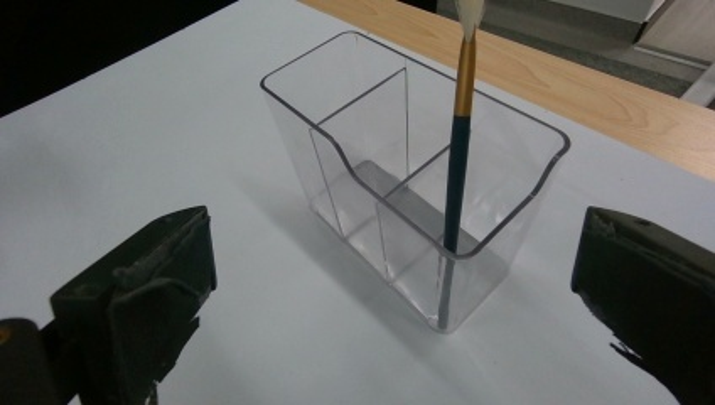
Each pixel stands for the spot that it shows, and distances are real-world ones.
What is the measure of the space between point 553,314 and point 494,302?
30 mm

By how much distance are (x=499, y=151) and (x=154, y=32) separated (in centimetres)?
75.1

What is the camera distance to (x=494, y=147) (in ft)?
0.535

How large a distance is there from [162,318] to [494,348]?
16.9cm

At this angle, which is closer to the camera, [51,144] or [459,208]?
[459,208]

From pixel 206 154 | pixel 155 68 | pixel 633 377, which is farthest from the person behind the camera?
pixel 155 68

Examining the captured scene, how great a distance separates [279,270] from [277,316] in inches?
1.15

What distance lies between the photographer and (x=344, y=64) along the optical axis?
204 mm

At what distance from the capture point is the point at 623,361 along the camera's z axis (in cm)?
17.6

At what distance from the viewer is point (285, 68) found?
18.5 centimetres

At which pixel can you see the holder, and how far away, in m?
(353, 127), 0.178 m

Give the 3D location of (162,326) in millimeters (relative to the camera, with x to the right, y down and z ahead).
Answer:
(-35, 23, 67)

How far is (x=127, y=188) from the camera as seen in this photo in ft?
0.953

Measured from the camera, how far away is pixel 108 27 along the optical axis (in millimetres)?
630

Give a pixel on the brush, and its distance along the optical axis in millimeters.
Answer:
(457, 159), 156 millimeters

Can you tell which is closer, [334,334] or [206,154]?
[334,334]

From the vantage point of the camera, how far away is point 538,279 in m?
0.206

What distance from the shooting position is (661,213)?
0.221m

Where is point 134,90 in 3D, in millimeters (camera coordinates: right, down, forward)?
(-229, -115, 375)
